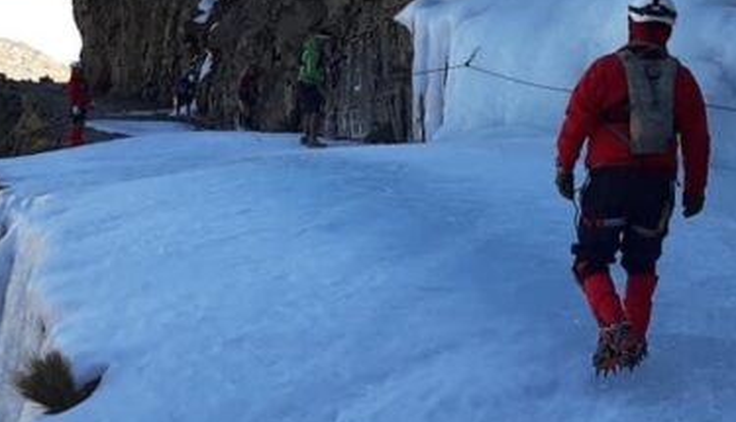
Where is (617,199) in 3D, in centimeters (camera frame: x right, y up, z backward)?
(113, 5, -496)

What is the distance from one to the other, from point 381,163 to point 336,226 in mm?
2677

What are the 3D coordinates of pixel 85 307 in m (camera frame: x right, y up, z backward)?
(-1.68, -0.57, -6.72)

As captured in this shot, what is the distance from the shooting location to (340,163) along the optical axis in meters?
10.2

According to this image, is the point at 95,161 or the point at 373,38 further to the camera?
the point at 373,38

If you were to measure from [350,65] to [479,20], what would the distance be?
5467mm

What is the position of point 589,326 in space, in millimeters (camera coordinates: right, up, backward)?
(1124, -585, -5574)

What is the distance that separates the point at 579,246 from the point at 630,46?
0.95 meters

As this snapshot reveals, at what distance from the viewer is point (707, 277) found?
6.37 m

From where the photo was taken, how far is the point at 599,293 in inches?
192

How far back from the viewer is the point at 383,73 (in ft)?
55.3

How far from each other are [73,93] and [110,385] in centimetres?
1432

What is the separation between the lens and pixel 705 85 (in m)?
9.95

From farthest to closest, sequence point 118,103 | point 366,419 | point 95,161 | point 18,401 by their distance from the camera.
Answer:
point 118,103
point 95,161
point 18,401
point 366,419

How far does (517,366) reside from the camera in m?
5.10

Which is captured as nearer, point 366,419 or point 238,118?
point 366,419

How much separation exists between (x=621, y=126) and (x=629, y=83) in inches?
7.9

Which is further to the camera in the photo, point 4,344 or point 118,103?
point 118,103

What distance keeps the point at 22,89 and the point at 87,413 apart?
24.9 m

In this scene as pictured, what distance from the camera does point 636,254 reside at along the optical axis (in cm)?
496

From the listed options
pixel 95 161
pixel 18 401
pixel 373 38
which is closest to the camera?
pixel 18 401

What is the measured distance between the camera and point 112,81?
42.5 m

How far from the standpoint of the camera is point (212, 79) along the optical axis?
28905mm
